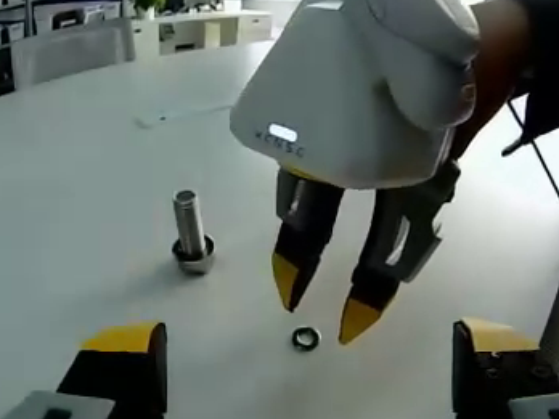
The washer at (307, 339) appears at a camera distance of 0.224m.
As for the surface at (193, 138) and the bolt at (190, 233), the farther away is the surface at (193, 138).
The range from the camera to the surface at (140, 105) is 0.603m.
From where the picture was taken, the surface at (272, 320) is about 0.237m away.
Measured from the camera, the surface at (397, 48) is 0.073m away.
